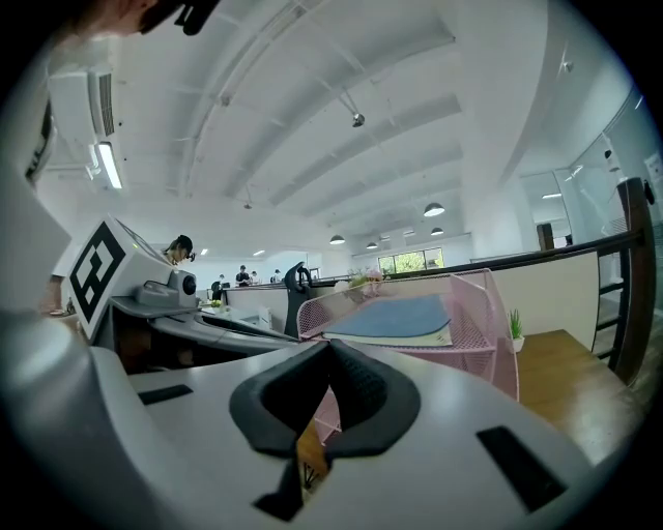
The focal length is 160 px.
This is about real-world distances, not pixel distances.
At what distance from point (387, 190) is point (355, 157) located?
156.6 centimetres

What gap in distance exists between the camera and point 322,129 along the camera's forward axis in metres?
2.32

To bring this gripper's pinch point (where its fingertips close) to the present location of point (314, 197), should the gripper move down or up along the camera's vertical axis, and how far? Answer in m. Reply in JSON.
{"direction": "up", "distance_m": 1.952}

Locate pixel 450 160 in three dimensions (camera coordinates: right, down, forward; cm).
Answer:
(292.0, -246.4, 284.2)

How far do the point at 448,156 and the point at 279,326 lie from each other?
4.65 meters

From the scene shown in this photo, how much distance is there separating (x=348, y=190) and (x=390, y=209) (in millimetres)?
1783

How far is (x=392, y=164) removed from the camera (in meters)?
3.17

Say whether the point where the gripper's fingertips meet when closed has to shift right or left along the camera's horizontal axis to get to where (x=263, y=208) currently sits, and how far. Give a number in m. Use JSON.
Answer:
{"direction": "left", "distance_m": 2.068}

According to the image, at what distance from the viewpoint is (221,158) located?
8.163 feet

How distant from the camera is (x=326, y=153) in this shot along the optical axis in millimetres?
2898

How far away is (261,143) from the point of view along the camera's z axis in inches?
94.77

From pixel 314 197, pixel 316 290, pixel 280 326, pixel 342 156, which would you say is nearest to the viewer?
pixel 316 290

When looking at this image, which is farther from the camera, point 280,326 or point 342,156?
point 342,156

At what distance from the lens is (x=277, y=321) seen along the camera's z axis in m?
1.24

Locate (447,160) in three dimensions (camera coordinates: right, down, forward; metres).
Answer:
(2.833, -2.455, 2.861)

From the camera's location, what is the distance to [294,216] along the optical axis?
515.9 centimetres

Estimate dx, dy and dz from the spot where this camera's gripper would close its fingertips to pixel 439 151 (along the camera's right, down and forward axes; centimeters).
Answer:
(247.8, -254.6, 254.1)

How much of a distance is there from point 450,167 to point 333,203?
344.5cm

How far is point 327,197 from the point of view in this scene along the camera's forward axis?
439.2 centimetres

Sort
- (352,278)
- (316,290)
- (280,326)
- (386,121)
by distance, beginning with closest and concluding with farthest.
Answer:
(352,278)
(316,290)
(280,326)
(386,121)

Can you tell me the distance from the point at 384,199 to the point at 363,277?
15.493 ft

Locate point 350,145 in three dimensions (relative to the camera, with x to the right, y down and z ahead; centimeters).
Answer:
(41.9, -237.6, 273.0)

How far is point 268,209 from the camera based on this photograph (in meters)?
4.63

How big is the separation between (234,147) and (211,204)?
203.2cm

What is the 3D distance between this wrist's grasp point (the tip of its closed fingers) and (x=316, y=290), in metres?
0.81

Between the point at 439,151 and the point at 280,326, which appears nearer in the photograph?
the point at 280,326

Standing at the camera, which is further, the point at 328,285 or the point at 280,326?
the point at 280,326
